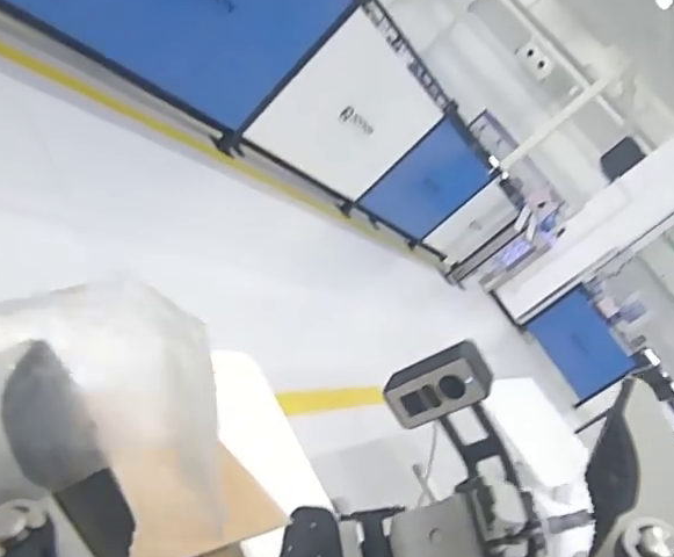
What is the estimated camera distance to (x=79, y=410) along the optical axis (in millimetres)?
97

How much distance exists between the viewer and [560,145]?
5.918 meters

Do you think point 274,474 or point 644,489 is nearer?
point 644,489

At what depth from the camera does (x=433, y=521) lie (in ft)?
1.011

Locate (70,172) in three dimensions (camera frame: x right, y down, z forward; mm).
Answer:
(-910, -363, 1938)

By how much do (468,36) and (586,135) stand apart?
1.622 m

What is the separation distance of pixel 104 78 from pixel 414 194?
93.66 inches

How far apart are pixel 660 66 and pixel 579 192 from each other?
139.4 cm

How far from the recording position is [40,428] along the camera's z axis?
8.7cm

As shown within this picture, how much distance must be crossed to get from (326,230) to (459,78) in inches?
134.80

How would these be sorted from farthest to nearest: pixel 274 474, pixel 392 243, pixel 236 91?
1. pixel 392 243
2. pixel 236 91
3. pixel 274 474

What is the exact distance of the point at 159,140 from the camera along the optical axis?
263.3 cm

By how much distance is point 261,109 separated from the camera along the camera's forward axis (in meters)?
3.111

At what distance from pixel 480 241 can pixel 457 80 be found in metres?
1.893

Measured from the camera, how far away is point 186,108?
2888 millimetres

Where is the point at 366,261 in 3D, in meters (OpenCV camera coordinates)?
(0.202, -0.112, 3.803)

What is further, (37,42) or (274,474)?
(37,42)

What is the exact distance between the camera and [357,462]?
6.946ft

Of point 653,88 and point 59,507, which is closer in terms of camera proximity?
point 59,507

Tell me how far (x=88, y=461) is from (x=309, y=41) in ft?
10.023

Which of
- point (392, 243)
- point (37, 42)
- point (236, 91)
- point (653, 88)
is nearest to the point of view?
point (37, 42)

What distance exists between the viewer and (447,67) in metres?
6.196

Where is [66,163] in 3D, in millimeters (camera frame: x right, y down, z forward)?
(-928, -398, 1954)
